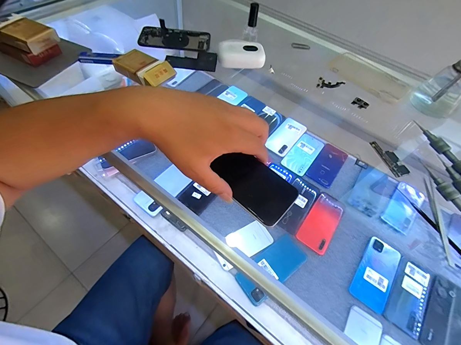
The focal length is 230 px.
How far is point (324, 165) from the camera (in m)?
0.68
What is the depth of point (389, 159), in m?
0.35
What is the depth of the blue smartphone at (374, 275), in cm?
53.0
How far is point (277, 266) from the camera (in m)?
0.51
